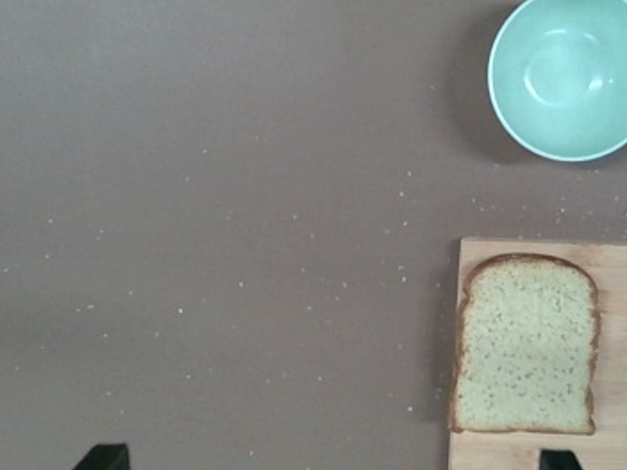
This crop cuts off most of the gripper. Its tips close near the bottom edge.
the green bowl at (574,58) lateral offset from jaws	151 millimetres right
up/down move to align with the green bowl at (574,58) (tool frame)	133 millimetres up
